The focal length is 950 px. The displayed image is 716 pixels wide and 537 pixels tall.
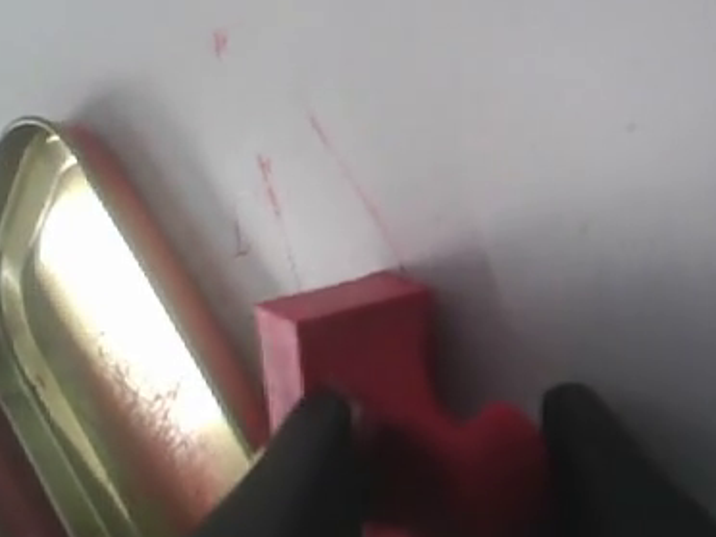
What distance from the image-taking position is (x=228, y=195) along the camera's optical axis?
0.176 metres

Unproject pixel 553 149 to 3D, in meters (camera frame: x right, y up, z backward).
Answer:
(0.026, 0.016, -0.125)

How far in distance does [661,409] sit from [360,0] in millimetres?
74

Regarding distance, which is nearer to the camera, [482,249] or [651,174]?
[651,174]

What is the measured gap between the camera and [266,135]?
165 millimetres

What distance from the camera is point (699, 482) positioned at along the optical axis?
4.70 inches

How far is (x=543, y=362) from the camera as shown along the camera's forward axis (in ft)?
0.437

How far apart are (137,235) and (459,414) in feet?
0.262

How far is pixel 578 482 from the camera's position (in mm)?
93

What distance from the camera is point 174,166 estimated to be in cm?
18.6

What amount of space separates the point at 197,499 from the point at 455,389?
82mm

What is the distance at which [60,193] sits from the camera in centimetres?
21.8

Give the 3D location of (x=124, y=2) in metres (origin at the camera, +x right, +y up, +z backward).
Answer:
(-0.045, 0.051, -0.187)

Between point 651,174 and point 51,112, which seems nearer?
point 651,174

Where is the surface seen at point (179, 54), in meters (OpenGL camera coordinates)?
(-0.033, 0.040, -0.178)

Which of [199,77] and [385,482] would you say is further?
[199,77]

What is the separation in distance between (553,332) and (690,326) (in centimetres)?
2.0

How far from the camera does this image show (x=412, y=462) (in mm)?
115

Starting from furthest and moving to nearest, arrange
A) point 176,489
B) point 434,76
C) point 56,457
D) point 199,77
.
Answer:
point 56,457 → point 176,489 → point 199,77 → point 434,76

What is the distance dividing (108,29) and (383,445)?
114mm

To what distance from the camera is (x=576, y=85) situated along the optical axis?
120 millimetres

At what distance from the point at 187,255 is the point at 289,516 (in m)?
0.106

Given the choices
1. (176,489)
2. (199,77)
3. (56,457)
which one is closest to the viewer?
(199,77)
